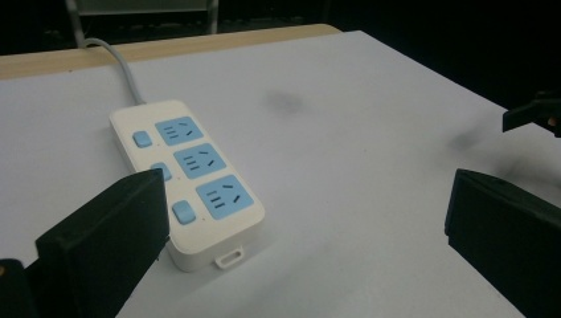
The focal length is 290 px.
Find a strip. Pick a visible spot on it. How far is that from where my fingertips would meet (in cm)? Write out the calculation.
Where the fingertips would meet: at (305, 178), depth ≈ 11.4 cm
Strip: at (185, 179), depth ≈ 22.3 cm
Forward = object depth - fingertip depth = 22.3 - 11.4 = 10.9 cm
Right of the fingertips ≈ -8.3 cm
Down from the fingertips ≈ 0.8 cm
Distance = sqrt(forward^2 + right^2 + down^2) = sqrt(10.9^2 + (-8.3)^2 + 0.8^2) = 13.7 cm
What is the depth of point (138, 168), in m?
0.222
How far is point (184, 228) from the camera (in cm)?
19.4
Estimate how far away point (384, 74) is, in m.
0.521
